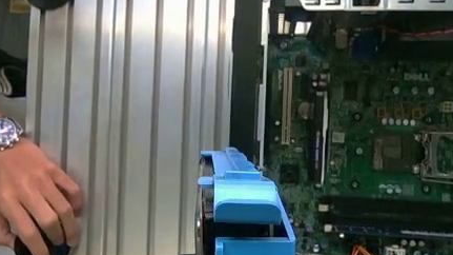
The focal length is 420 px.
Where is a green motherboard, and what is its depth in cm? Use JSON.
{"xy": [375, 144], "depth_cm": 45.7}
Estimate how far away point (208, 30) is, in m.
0.515
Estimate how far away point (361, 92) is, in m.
0.462
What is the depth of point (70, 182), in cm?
51.5
